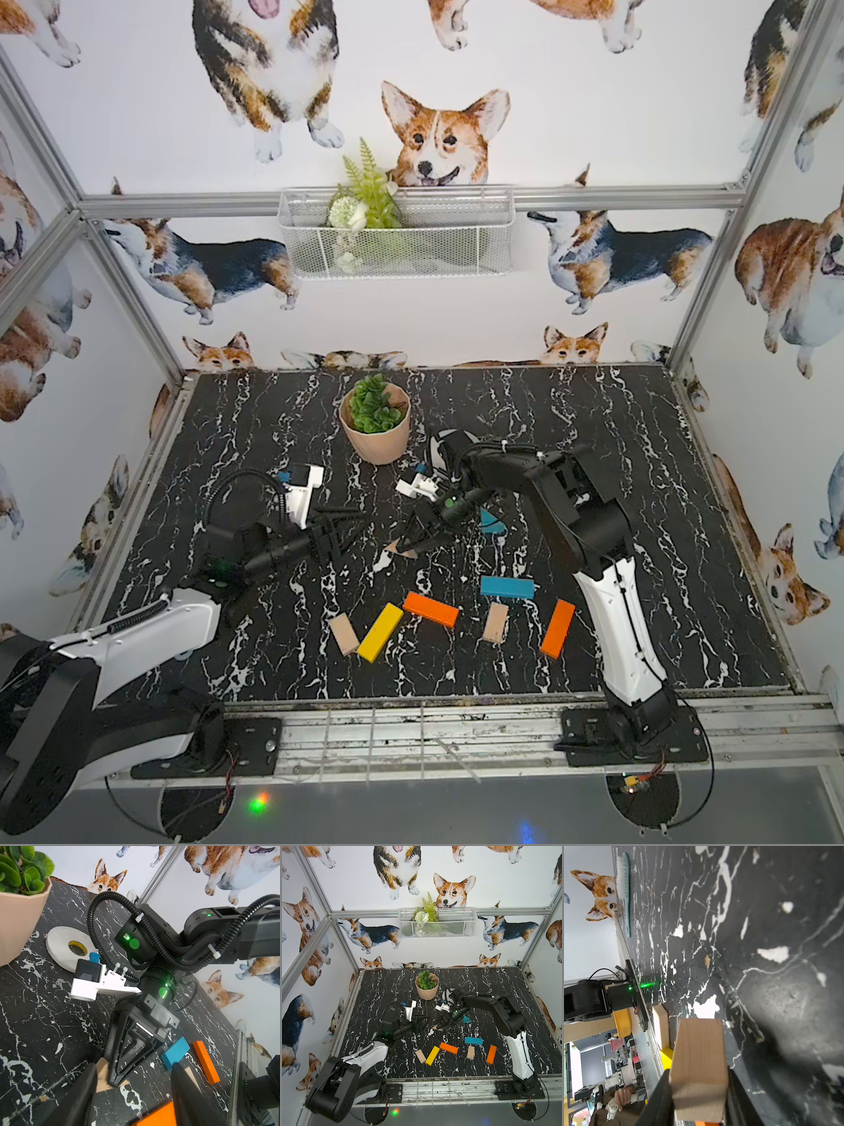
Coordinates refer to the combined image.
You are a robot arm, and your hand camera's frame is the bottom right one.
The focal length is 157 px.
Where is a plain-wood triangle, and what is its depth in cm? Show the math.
Position in the image: (699, 1069)
Opposite edges: (671, 1067), (727, 1072)
Size in the image = √((727 - 671)² + (1072 - 1067)²) = 56 px
Real size ≈ 2.7 cm
Depth = focal length · real size / size in the image = 157 · 2.7 / 56 = 7.6 cm
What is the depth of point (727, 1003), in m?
0.105
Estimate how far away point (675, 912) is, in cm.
14.7
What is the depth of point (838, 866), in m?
0.047
